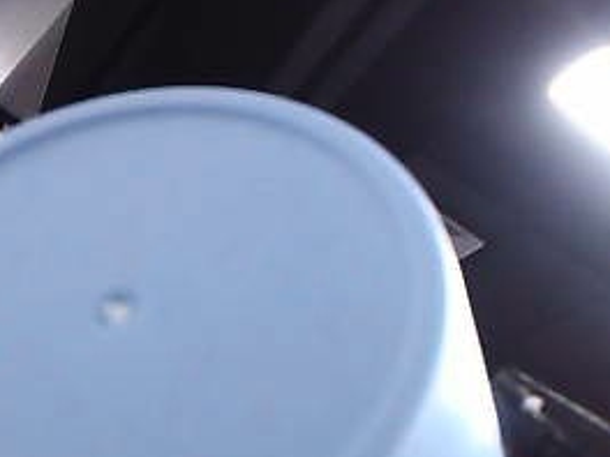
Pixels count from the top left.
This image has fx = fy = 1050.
How far is the surface at column 183, row 236 from where the picture was taken? Give it in inches. Tell me briefly.

Close to 3.7 in.

Less than 1.9 in between the lens and the surface at column 107, row 102? (Y/N)

N.

How far away does the surface at column 40, row 201 sit from the point where this was shot? Give it in inches. Tell me briefly.

Roughly 3.8 in.

How far back from the lens is the surface at column 481, row 398? Give it in inches. Tell me briefly.

About 3.6 in.

How far into the scene is the surface at column 236, row 116, counting from the camera? Give it in inches. Tell me briefly.

Maybe 4.0 in.

